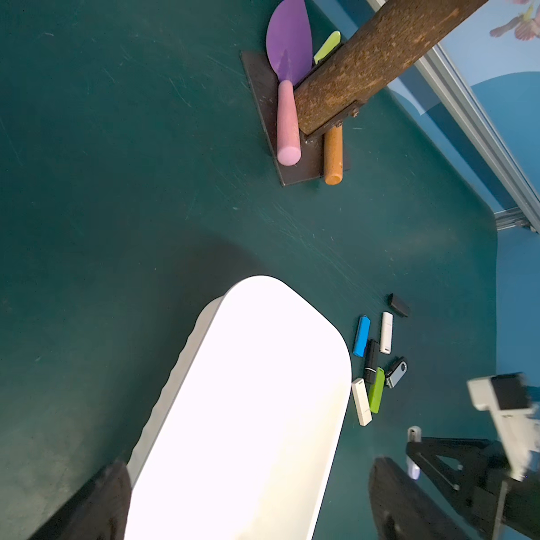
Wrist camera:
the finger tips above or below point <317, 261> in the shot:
below
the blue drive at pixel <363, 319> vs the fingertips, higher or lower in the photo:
higher
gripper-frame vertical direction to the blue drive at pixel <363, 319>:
down
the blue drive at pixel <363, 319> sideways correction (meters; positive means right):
0.150
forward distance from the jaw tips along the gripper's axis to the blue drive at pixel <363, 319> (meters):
0.281
